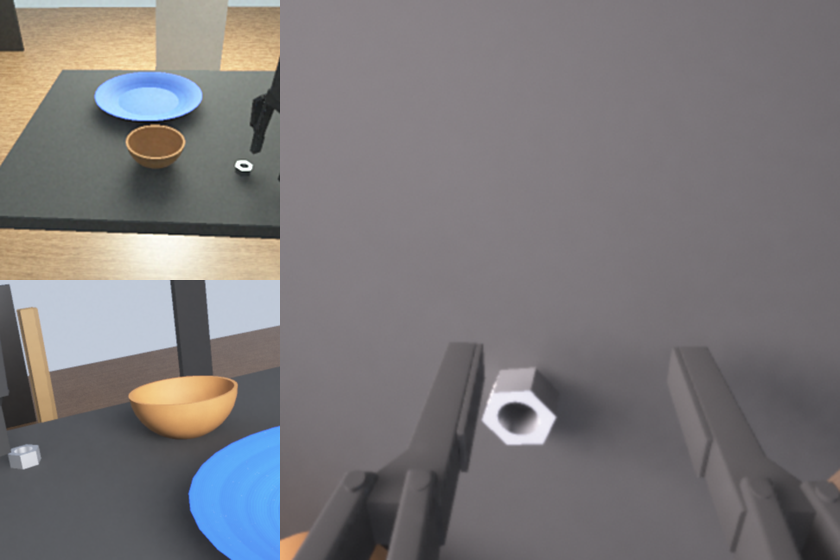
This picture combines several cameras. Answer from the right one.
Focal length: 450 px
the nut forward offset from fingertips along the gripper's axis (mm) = 14
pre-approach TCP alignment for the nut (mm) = 22 left, 43 down
